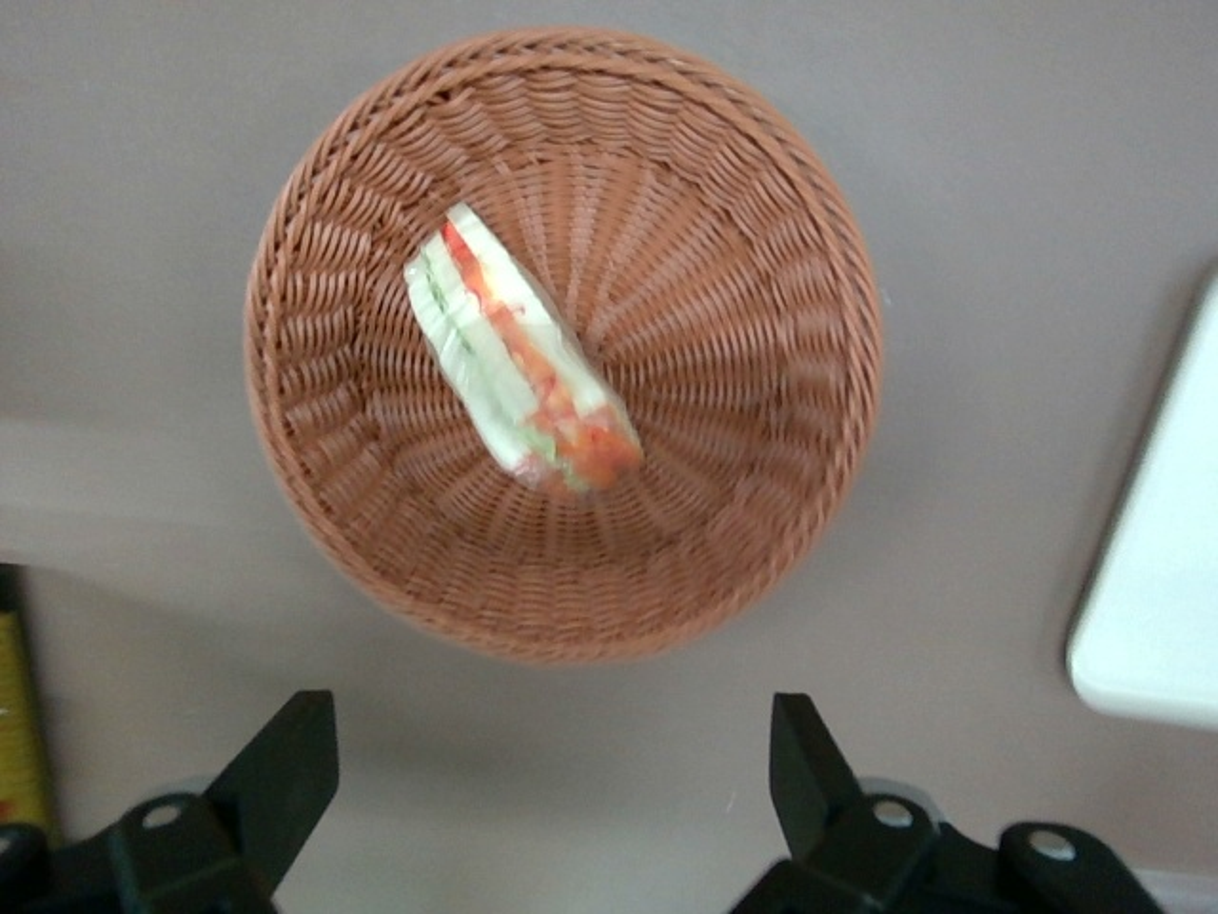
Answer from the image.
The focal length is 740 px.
Suppose you stand behind the camera facing the same way. Which shoulder, right or left, is the cream tray at column 1161, row 574 closer to?
[A] right
[B] left
[A]
If you need the shorter item, which of the sandwich or the reddish-brown wicker basket at column 762, row 286 should you not choose?
[A] the sandwich
[B] the reddish-brown wicker basket
[B]
Someone mistakenly called the bigger of these two the smaller one. Which did they call smaller, the sandwich or the reddish-brown wicker basket at column 762, row 286?
[A] the sandwich
[B] the reddish-brown wicker basket
[B]
In a horizontally flipped print of this photo, which half, left or right, should you tell a friend to check for the part of the cream tray at column 1161, row 574?
[A] right
[B] left
[B]
